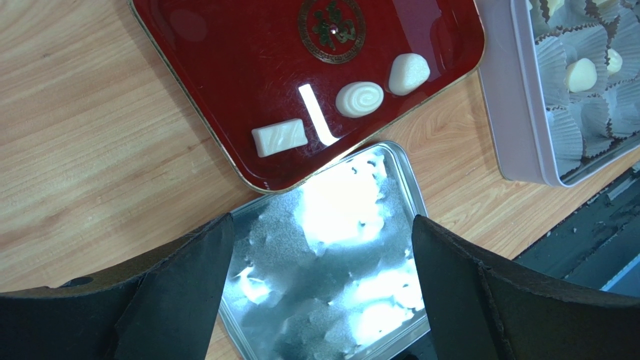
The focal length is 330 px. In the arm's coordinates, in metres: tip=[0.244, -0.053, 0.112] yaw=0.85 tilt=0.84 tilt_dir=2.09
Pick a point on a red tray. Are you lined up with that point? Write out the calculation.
Red tray: at (247, 56)
Going straight down, the gripper lands at: (277, 195)
Gap right in the image ≈ -0.022 m
Gap up in the image ≈ 0.099 m
Image right, in the arm's axes = (cos(yaw), sin(yaw)) = (cos(0.85), sin(0.85)) = (0.660, 0.751)
Image up, in the arm's axes = (-sin(yaw), cos(yaw)) = (-0.751, 0.660)
Move = gap right · image right + gap up · image up = -0.022 · (0.660, 0.751) + 0.099 · (-0.751, 0.660) = (-0.089, 0.049) m
New position = tip + move = (0.244, -0.053) + (-0.089, 0.049) = (0.155, -0.004) m
Length of the move = √((-0.089)² + 0.049²) = 0.102 m
Lined up (within 0.02 m)? 0.102 ≥ 0.02, so no
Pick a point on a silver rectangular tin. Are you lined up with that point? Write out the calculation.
Silver rectangular tin: at (323, 303)
Going straight down, the gripper lands at: (277, 195)
Gap right in the image ≈ 0.038 m
Gap up in the image ≈ -0.093 m
Image right, in the arm's axes = (cos(yaw), sin(yaw)) = (cos(0.85), sin(0.85)) = (0.660, 0.751)
Image up, in the arm's axes = (-sin(yaw), cos(yaw)) = (-0.751, 0.660)
Move = gap right · image right + gap up · image up = 0.038 · (0.660, 0.751) + (-0.093) · (-0.751, 0.660) = (0.095, -0.033) m
New position = tip + move = (0.244, -0.053) + (0.095, -0.033) = (0.339, -0.086) m
Length of the move = √(0.095² + (-0.033)²) = 0.101 m
Lined up (within 0.02 m)? 0.101 ≥ 0.02, so no
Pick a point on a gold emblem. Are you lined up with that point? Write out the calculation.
Gold emblem: at (332, 30)
Going straight down, the gripper lands at: (277, 195)
Gap right in the image ≈ 0.041 m
Gap up in the image ≈ 0.125 m
Image right, in the arm's axes = (cos(yaw), sin(yaw)) = (cos(0.85), sin(0.85)) = (0.660, 0.751)
Image up, in the arm's axes = (-sin(yaw), cos(yaw)) = (-0.751, 0.660)
Move = gap right · image right + gap up · image up = 0.041 · (0.660, 0.751) + 0.125 · (-0.751, 0.660) = (-0.067, 0.113) m
New position = tip + move = (0.244, -0.053) + (-0.067, 0.113) = (0.177, 0.060) m
Length of the move = √((-0.067)² + 0.113²) = 0.131 m
Lined up (within 0.02 m)? 0.131 ≥ 0.02, so no
